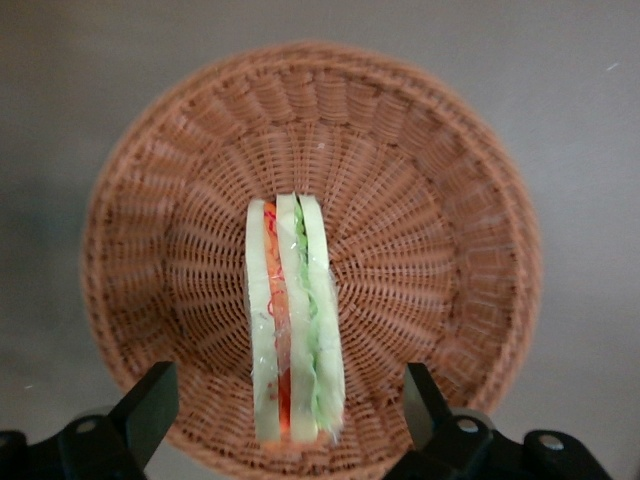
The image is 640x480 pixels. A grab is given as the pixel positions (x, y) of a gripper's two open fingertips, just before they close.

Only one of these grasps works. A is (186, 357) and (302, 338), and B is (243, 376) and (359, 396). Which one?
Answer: B

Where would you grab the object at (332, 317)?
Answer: [[238, 314], [354, 295]]

